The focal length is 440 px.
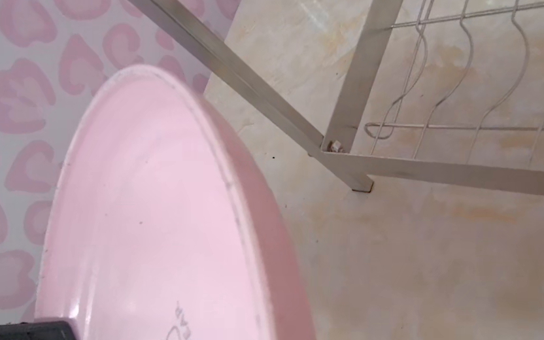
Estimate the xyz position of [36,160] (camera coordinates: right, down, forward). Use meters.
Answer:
(-0.295, -0.005, 0.612)

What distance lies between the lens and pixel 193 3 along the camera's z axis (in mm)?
732

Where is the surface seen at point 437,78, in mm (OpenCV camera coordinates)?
(138, -69, 363)

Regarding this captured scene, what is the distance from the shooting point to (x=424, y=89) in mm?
367

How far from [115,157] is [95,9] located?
20.87 inches

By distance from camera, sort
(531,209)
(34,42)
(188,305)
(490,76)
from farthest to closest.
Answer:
(34,42) → (490,76) → (531,209) → (188,305)

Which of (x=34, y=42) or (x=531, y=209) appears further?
(x=34, y=42)

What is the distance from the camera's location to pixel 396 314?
0.30 m

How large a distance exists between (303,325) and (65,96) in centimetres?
62.4

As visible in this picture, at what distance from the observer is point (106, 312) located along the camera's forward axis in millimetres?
198

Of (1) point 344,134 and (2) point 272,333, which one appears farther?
(1) point 344,134

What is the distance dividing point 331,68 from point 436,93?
14.1 cm

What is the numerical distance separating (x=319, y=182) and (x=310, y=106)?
0.09 meters

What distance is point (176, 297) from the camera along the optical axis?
0.15m

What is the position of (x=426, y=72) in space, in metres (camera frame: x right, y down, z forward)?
(0.133, -0.075, 0.373)

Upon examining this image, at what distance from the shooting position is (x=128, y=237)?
18.3 centimetres

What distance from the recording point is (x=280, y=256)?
3.26 inches

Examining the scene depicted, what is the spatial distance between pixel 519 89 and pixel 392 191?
11.3 centimetres

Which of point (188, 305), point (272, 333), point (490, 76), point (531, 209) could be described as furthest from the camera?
point (490, 76)

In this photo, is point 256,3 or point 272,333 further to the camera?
point 256,3

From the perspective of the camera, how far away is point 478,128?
0.31 meters

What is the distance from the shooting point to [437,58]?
1.220 ft

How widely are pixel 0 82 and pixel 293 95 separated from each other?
35.6 centimetres
